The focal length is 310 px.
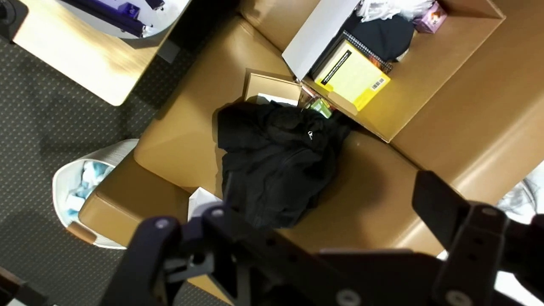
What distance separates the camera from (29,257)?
5.440ft

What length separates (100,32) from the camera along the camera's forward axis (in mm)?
636

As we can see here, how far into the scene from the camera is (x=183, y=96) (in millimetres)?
979

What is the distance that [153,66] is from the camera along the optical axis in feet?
4.428

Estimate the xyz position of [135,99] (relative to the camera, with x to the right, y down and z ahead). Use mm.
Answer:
(-619, -244, 1402)

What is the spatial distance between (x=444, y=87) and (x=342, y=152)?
13.32 inches

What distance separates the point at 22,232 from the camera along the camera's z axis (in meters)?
1.601

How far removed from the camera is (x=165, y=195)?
1.018 m

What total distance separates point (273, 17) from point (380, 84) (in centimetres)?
38.9

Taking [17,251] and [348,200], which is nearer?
[348,200]

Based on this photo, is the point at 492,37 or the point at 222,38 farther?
the point at 222,38

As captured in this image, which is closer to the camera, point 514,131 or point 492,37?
point 514,131

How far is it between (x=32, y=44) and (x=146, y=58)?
0.728 ft

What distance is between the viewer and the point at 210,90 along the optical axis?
3.161 ft

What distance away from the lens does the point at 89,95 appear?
1386 millimetres

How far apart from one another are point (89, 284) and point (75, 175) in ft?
2.843

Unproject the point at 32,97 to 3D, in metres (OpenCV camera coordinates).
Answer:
(-1.053, -0.245, 1.366)
